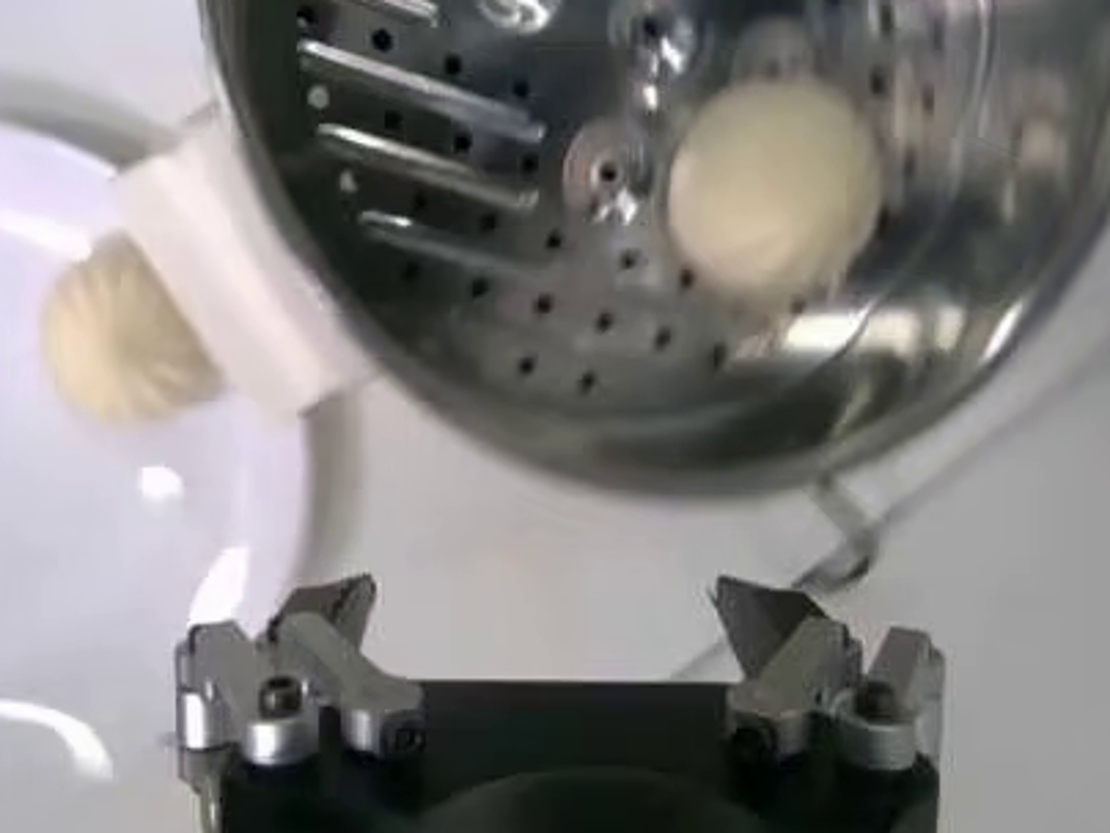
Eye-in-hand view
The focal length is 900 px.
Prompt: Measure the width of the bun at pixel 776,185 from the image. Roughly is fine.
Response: Best guess: 72 mm.

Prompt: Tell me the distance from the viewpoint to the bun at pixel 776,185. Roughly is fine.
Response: Looks like 294 mm.

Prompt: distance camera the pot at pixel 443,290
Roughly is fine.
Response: Its depth is about 314 mm.

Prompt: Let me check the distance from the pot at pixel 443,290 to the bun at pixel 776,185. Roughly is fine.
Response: Looks like 117 mm.

